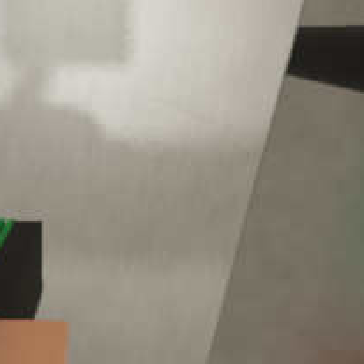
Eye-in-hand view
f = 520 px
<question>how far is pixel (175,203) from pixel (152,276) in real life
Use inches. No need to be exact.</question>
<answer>The distance separating pixel (152,276) and pixel (175,203) is roughly 2 inches.</answer>
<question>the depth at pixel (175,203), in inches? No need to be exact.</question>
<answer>The range from the camera to pixel (175,203) is 14 inches.</answer>
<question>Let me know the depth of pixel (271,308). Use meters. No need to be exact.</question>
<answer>The z-distance from the camera to pixel (271,308) is 1.27 meters.</answer>
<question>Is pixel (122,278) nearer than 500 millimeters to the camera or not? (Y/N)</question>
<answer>Y.</answer>
